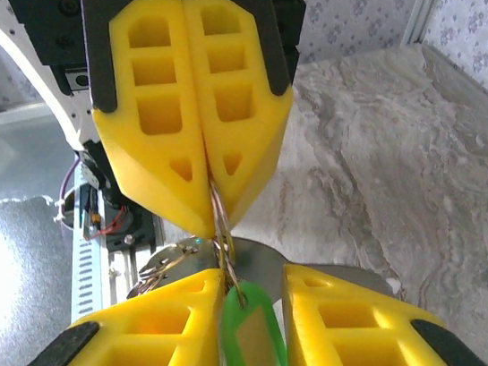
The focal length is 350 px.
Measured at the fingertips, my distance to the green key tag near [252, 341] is 1.4 centimetres.
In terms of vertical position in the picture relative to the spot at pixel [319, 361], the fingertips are further up.
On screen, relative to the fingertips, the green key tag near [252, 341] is lower.
